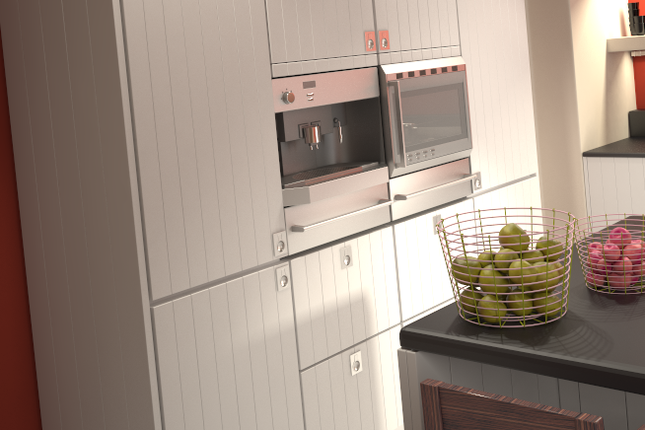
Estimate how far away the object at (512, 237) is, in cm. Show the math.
Edges: (498, 239), (530, 239)
Actual size: about 7.9 cm
Size in the image = 530 - 498 = 32 px
Focal length: about 870 px
Depth = focal length * actual size / size in the image = 870 * 7.9 / 32 = 214.8 cm
